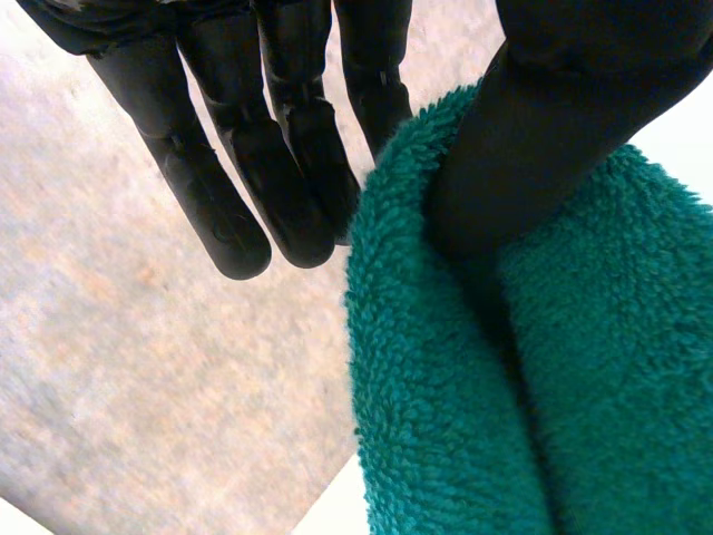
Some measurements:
Query: What's the 3D distance pixel (198,496) to pixel (98,359)?
A: 23.6 centimetres B: 11.0 centimetres C: 50.9 centimetres
Result: A
Query: please estimate depth for pixel (198,496)
A: 117.8 centimetres B: 61.1 centimetres
Result: B
Query: Give the depth of pixel (38,126) relative to the camera.
A: 113.5 centimetres B: 29.2 centimetres C: 57.6 centimetres
Result: C
Query: Depth estimate for pixel (168,380), please.
A: 32.1 centimetres B: 60.7 centimetres C: 16.9 centimetres D: 8.9 centimetres
Result: B
Query: Quick one: depth of pixel (143,239)?
A: 202.0 centimetres B: 60.5 centimetres C: 110.6 centimetres D: 369.3 centimetres
Result: B
Query: How far is pixel (98,359) from where the picture was taken?
A: 39.0 centimetres B: 25.9 centimetres C: 58.6 centimetres D: 17.2 centimetres
Result: C
Query: Depth estimate for pixel (149,205), please.
A: 105.8 centimetres B: 60.9 centimetres C: 183.9 centimetres
Result: B
Query: What's the z-distance of pixel (47,344) from the camera?
A: 57.1 centimetres B: 217.8 centimetres C: 139.4 centimetres D: 89.2 centimetres
Result: A
